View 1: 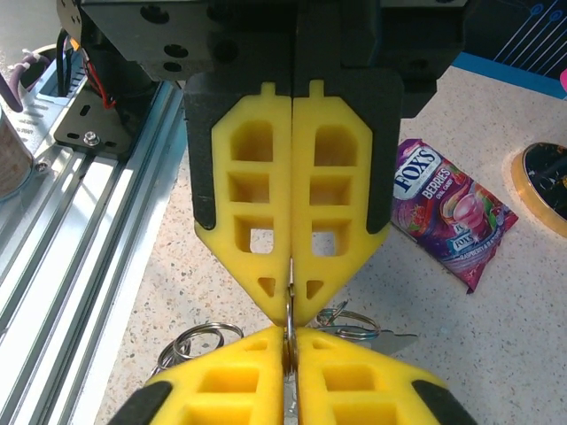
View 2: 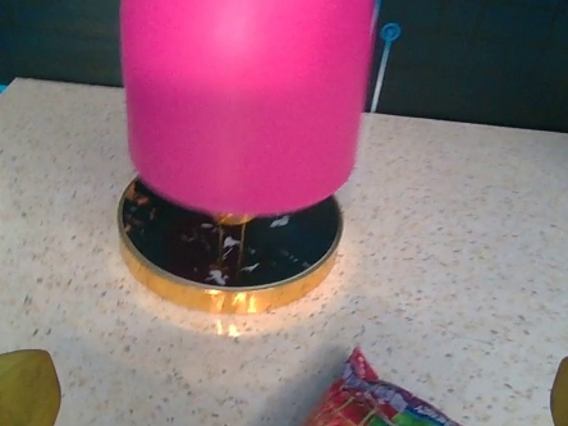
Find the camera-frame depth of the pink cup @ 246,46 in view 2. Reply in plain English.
I'd say 131 millimetres.
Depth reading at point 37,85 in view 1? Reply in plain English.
Estimated at 362 millimetres.
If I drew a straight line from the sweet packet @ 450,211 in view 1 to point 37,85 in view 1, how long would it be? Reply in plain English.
It's about 457 millimetres.
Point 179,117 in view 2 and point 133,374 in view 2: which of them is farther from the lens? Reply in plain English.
The farther one is point 133,374 in view 2.
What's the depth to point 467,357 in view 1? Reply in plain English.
Close to 321 millimetres.
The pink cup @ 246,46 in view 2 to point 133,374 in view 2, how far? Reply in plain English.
Close to 202 millimetres.
